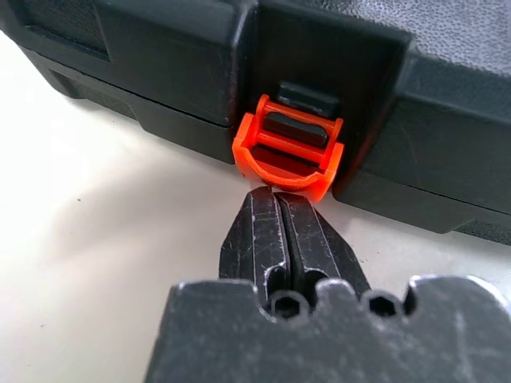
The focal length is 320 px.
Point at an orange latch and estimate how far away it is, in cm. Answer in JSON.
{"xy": [288, 163], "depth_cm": 9.1}
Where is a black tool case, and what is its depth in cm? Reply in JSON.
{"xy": [416, 72], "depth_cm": 6.4}
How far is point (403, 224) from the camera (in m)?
0.111
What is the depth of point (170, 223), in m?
0.112
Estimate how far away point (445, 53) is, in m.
0.064
